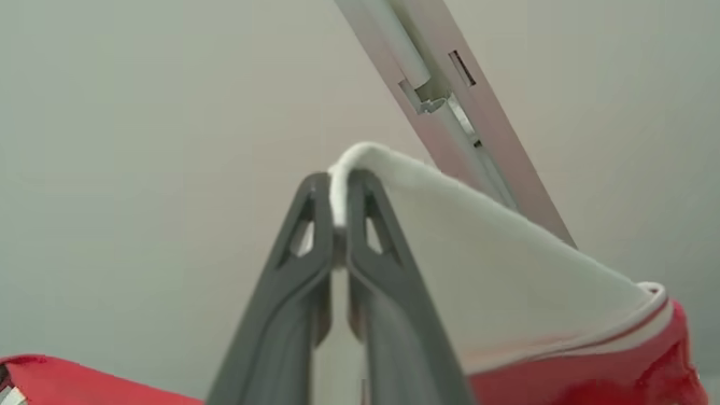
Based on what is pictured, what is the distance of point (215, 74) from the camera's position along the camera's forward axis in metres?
0.507

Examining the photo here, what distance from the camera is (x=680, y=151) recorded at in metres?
0.459

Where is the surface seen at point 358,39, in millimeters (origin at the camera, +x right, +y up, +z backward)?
(-1, 146, -464)

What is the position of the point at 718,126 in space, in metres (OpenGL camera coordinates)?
(0.290, 0.062, -0.442)

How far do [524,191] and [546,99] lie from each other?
0.297 ft

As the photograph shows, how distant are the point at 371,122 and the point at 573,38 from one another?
0.606 feet

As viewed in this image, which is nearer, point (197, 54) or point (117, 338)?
point (197, 54)

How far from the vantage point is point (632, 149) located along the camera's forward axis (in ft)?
1.532

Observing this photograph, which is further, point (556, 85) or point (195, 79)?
point (195, 79)

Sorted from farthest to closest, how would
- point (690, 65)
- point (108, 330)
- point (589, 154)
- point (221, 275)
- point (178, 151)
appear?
point (108, 330) > point (221, 275) > point (178, 151) > point (589, 154) > point (690, 65)

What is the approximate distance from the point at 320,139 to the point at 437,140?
0.113 meters

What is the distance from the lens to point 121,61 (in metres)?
0.521

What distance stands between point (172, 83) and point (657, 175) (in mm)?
459

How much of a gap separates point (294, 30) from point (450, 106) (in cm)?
15.8

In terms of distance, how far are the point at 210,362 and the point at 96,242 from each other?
8.49 inches

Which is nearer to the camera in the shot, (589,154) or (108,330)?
(589,154)

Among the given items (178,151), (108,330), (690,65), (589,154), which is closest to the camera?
(690,65)

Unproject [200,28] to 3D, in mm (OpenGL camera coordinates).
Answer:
(-153, 167, -487)

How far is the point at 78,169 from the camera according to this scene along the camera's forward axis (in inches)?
23.74

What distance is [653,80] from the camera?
1.427ft

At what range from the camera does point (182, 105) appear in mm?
532

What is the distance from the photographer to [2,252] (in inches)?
27.64

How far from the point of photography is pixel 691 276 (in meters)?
0.513
